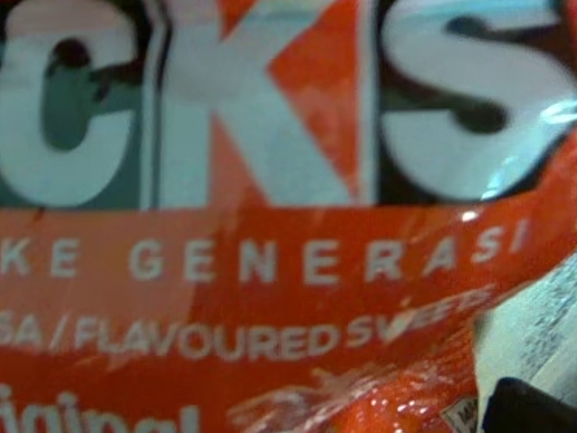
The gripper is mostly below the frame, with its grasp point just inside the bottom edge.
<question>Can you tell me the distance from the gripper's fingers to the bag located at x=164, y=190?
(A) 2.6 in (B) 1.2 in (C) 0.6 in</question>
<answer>(A) 2.6 in</answer>
